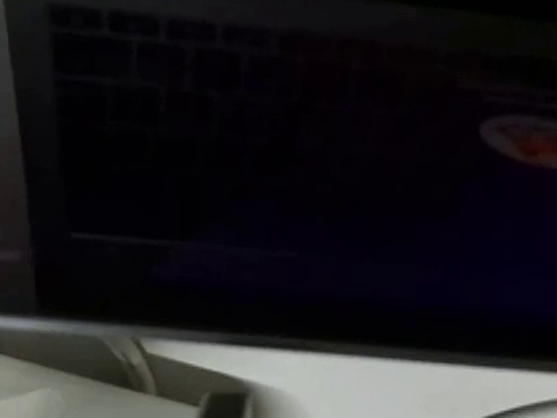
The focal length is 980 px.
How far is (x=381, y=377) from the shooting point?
0.387 m

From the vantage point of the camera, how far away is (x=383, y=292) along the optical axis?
162 mm

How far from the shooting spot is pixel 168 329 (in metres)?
0.148

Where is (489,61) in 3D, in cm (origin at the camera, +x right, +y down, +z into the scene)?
(5.8, -4.0, 27.2)

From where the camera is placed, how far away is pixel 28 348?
1.256 ft

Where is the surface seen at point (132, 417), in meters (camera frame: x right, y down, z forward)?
(-0.053, 0.076, 0.358)

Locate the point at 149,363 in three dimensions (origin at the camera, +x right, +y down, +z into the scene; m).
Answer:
(-0.050, 0.061, 0.386)

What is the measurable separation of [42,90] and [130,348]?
0.177m

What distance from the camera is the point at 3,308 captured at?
14.8 centimetres

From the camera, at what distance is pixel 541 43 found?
291 mm

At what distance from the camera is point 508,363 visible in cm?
14.9

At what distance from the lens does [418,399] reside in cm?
39.1

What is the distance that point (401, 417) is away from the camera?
393mm
